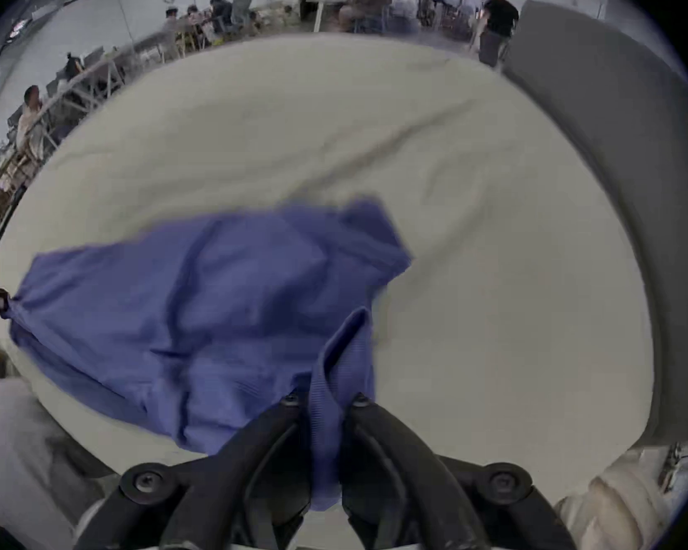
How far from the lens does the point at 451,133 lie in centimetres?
29.7

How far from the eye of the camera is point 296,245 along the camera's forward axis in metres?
0.183

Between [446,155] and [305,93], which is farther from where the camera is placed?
[305,93]

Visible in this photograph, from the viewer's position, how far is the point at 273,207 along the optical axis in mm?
207

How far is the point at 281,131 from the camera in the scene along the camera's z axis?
0.890 ft

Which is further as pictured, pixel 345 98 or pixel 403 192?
pixel 345 98

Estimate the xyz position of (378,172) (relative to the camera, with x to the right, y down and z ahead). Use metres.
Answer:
(0.038, -0.109, 0.238)

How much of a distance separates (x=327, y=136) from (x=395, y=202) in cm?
13.2

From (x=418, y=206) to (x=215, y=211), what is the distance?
0.651ft

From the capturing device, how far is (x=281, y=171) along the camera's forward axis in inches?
9.16

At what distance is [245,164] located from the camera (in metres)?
0.238

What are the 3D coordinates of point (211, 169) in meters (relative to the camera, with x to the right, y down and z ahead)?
(-0.155, -0.129, 0.236)

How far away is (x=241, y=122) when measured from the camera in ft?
0.937

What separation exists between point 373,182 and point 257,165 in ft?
0.426

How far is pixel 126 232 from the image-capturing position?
7.53 inches

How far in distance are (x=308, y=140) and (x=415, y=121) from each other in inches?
6.68

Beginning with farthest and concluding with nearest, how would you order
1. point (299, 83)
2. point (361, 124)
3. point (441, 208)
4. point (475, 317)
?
1. point (299, 83)
2. point (361, 124)
3. point (441, 208)
4. point (475, 317)

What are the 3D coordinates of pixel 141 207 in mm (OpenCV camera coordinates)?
(-243, -87, 209)

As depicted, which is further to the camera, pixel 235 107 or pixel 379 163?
pixel 235 107

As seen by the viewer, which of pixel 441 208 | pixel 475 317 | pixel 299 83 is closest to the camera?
pixel 475 317

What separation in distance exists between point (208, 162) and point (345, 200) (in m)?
0.185

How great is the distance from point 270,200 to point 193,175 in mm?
123

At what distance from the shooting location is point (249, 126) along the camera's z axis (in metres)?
0.279
